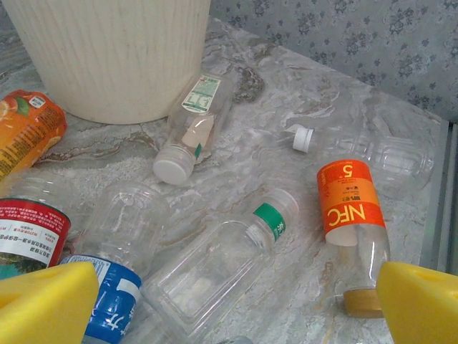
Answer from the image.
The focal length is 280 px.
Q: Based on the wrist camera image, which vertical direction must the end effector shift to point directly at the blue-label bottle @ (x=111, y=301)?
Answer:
Down
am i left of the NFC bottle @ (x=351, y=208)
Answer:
Yes
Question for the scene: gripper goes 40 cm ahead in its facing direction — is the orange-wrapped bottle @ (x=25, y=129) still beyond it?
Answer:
No
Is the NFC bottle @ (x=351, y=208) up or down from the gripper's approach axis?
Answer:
Down
